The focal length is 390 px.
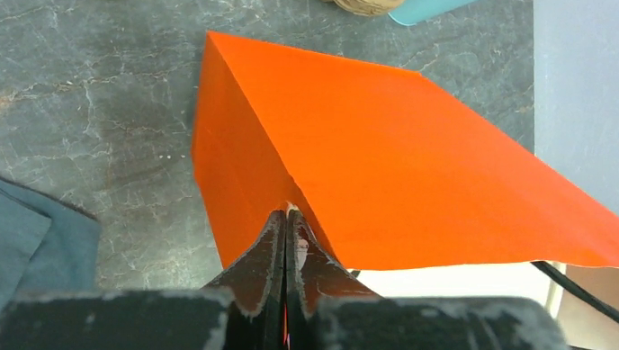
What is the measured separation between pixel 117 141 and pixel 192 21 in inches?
5.45

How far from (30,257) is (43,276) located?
18 millimetres

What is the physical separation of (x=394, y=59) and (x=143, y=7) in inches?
12.96

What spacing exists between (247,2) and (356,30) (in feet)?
0.51

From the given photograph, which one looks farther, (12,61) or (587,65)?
(587,65)

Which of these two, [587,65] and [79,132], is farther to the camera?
[587,65]

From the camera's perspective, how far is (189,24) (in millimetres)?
370

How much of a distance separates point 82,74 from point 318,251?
0.31 metres

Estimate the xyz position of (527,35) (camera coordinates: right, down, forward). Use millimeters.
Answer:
(415, -266, 751)

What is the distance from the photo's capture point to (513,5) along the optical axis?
720mm

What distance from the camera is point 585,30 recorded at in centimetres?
73.0

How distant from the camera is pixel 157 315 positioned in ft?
0.10

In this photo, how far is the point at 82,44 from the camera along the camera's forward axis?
31.6cm

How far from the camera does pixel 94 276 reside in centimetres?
31.8

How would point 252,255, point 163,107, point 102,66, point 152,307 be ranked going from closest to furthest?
point 152,307 < point 252,255 < point 102,66 < point 163,107

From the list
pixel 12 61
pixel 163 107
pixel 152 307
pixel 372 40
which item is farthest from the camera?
pixel 372 40

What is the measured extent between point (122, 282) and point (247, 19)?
288 millimetres

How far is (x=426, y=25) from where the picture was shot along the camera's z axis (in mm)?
577

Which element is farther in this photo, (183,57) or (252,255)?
(183,57)

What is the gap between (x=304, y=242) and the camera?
0.11 m

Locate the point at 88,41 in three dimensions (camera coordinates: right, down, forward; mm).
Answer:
(-188, -113, 319)

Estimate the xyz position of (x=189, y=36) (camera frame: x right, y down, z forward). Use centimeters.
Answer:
(-11.7, -13.5, 37.0)

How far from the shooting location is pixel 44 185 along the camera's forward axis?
30.2cm
